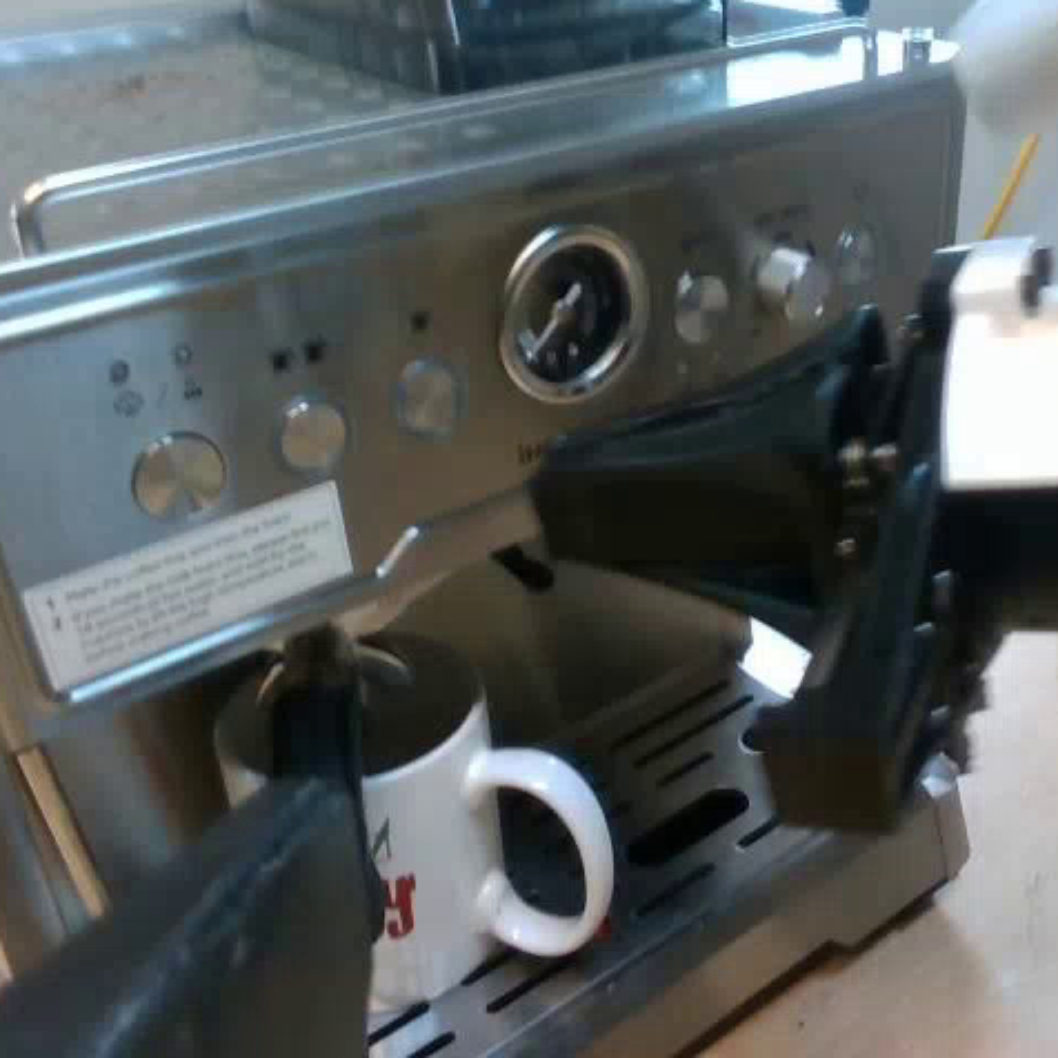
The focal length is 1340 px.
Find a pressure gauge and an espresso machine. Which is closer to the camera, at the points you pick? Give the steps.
Pressure gauge: at (574, 303), depth ≈ 34.0 cm
Espresso machine: at (287, 381), depth ≈ 29.1 cm
Comparison: 29.1 < 34.0
Closer: espresso machine
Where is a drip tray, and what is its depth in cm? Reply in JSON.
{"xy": [732, 892], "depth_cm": 47.7}
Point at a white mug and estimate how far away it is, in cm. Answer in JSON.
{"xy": [436, 774], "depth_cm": 39.9}
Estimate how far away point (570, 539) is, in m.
0.27
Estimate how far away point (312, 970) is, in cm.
10.5
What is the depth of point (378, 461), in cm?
31.5
